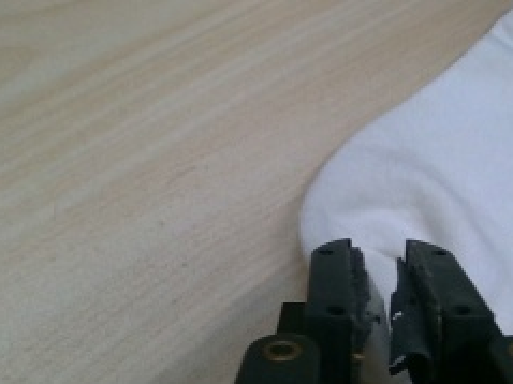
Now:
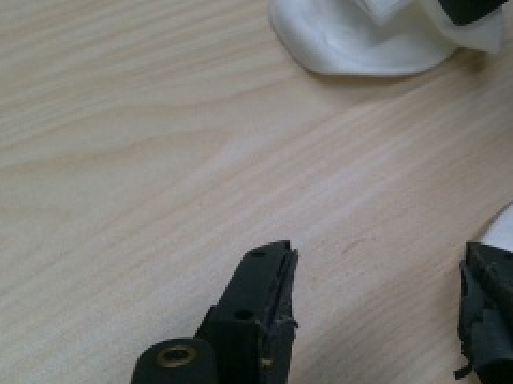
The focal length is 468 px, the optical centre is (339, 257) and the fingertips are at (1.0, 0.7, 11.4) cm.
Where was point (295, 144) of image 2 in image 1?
[121, 63]
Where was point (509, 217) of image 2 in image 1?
[365, 137]
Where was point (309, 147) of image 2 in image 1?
[139, 66]
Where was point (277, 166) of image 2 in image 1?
[96, 88]
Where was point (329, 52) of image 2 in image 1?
out of view
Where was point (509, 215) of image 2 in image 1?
[365, 134]
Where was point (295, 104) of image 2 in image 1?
[126, 16]
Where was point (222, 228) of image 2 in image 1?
[19, 161]
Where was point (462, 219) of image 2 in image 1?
[314, 142]
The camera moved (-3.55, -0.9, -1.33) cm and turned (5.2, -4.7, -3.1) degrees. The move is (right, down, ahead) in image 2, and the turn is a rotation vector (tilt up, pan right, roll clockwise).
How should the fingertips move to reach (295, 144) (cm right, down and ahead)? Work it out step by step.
Same point in image 1: (121, 63)
Lens distortion: small
Without the rotation = (121, 63) rotated by (-5.2, 4.7, 3.1) degrees = (181, 107)
Parallax in x = 181 − 295 = -114 px
Pixels from centre = 181 − 339 = -158 px
Depth = (focal length × move right − pixels from centre × move ahead) / parallax = (468 × (-3.55) − (-158) × (-1.33)) / (-114) = (-1661.4 − 210.14) / (-114) = -1871.54 / (-114) = 16.4 cm
Right of the camera = (x − centre x) × depth / focal length = (295 − 339) × 16.4 / 468 = -1.5 cm
Down from the camera = (y − centre y) × depth / focal length = (144 − 257) × 16.4 / 468 = -4.0 cm
From the fingertips = (right, down, depth) − fingertips = (-1.5, -4.0, 16.4) − (1.0, 0.7, 11.4) = (-2.5, -4.7, 5.0) cm
Is that point where the fingertips would close? no
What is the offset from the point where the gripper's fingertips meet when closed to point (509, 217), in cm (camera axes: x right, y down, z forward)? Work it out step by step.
Same point in image 1: (365, 137)
Lens distortion: small
Without the rotation = (365, 137) rotated by (-5.2, 4.7, 3.1) degrees = (408, 183)
Parallax in x = 408 − 509 = -101 px
Pixels from centre = 408 − 339 = 69 px
Depth = (focal length × move right − pixels from centre × move ahead) / parallax = (468 × (-3.55) − 69 × (-1.33)) / (-101) = (-1661.4 − (-91.77)) / (-101) = -1569.63 / (-101) = 15.5 cm
Right of the camera = (x − centre x) × depth / focal length = (509 − 339) × 15.5 / 468 = 5.6 cm
Down from the camera = (y − centre y) × depth / focal length = (217 − 257) × 15.5 / 468 = -1.3 cm
From the fingertips = (right, down, depth) − fingertips = (5.6, -1.3, 15.5) − (1.0, 0.7, 11.4) = (4.6, -2.0, 4.1) cm
Is that point where the fingertips would close? no
